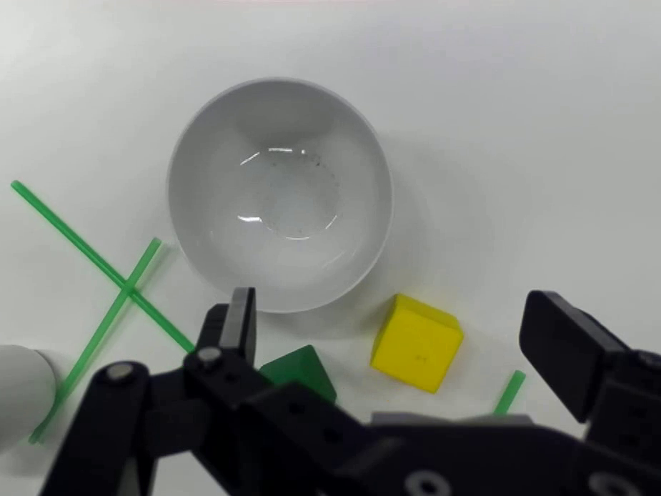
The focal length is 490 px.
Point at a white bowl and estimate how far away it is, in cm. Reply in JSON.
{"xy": [279, 181], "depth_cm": 39.0}
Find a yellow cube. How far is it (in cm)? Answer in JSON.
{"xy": [419, 338], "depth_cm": 34.2}
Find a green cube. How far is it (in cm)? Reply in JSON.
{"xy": [295, 366], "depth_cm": 36.8}
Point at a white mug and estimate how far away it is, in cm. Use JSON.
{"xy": [3, 376], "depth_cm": 39.6}
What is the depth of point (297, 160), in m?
0.385
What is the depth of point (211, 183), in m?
0.370
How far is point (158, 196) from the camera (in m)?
0.421
